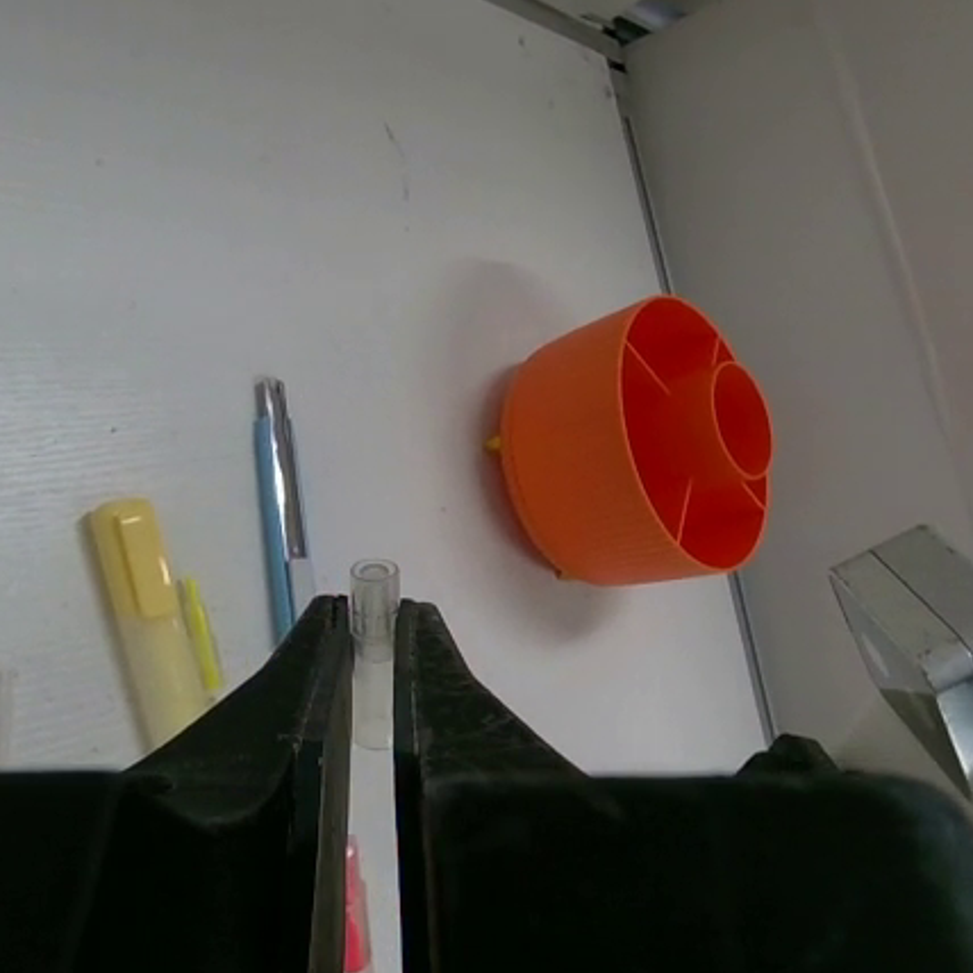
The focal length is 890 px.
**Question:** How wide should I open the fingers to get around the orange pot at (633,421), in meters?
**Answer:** about 0.142 m

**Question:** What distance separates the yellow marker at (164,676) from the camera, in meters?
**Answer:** about 0.326 m

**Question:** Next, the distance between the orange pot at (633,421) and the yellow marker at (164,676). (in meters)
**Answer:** about 0.265 m

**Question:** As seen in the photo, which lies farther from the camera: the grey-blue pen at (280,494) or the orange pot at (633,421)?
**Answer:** the orange pot

